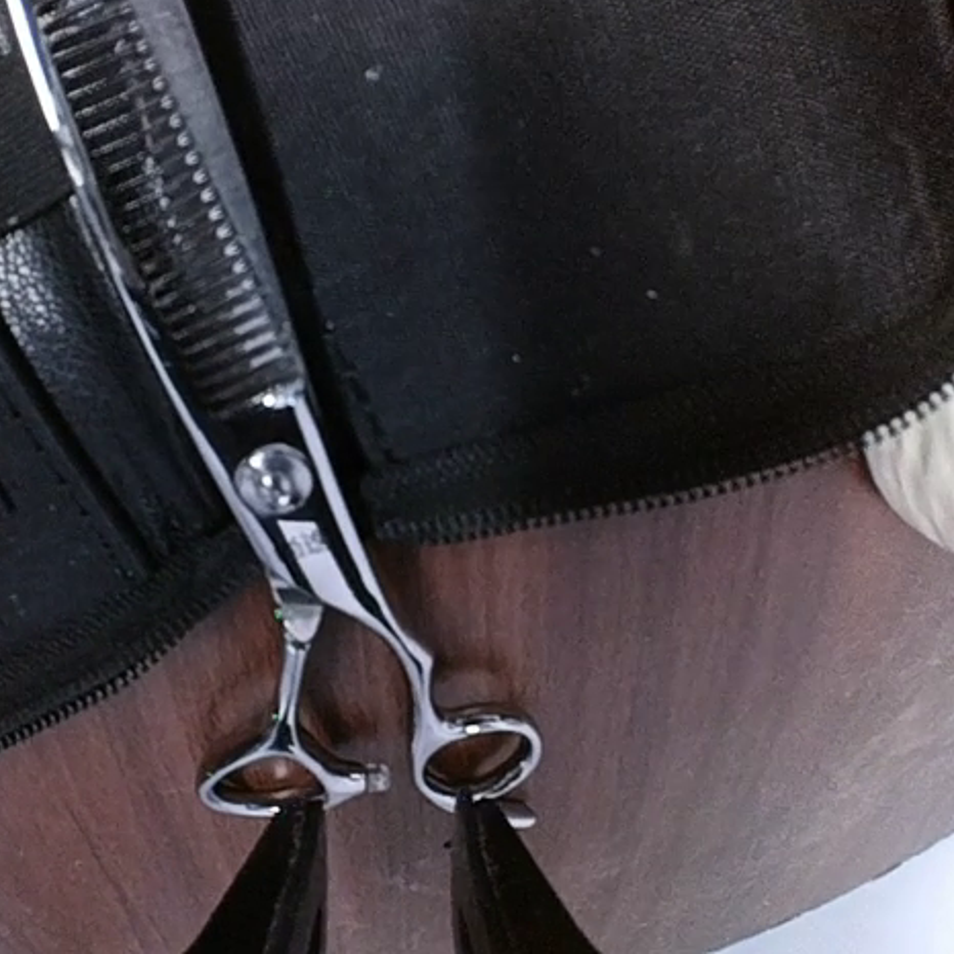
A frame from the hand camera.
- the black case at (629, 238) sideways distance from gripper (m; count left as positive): -0.025
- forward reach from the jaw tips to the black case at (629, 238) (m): 0.008
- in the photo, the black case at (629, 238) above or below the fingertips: above
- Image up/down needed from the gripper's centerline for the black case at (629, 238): up
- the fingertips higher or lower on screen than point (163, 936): higher
